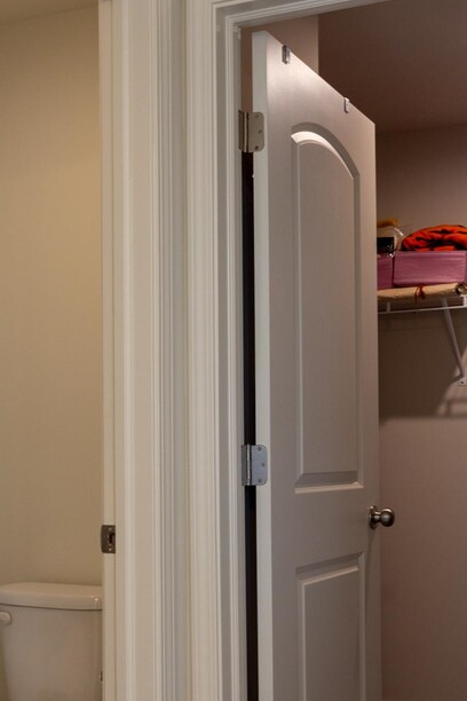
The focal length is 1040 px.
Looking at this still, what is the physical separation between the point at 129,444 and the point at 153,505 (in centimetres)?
13

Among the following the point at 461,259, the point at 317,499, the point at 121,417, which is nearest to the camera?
the point at 121,417

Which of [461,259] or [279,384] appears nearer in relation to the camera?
[279,384]

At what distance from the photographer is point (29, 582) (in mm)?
3139

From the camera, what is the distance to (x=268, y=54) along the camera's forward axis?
237 cm

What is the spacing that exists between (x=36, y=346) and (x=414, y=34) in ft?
5.17

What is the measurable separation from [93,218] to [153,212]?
43.4 inches

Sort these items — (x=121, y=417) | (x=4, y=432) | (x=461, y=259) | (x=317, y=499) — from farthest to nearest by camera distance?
1. (x=461, y=259)
2. (x=4, y=432)
3. (x=317, y=499)
4. (x=121, y=417)

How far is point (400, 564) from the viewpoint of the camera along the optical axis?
436 cm

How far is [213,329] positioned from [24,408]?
4.06 feet

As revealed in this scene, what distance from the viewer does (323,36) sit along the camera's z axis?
11.2 feet

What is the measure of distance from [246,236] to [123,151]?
1.26ft

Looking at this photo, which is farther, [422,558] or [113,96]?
[422,558]

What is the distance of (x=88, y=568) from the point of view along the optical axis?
3.12 m

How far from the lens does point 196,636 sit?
84.0 inches

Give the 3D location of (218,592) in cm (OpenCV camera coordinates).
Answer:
(-3, 50, 214)

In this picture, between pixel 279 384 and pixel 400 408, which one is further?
pixel 400 408

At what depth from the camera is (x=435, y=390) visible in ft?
14.3

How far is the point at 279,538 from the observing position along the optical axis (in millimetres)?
2299

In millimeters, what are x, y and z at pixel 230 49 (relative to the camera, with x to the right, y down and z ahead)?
(-7, -645, 2279)

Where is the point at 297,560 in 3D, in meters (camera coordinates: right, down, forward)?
(0.15, 0.48, 2.39)

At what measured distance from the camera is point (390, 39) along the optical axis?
347 cm

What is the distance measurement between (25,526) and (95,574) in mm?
284
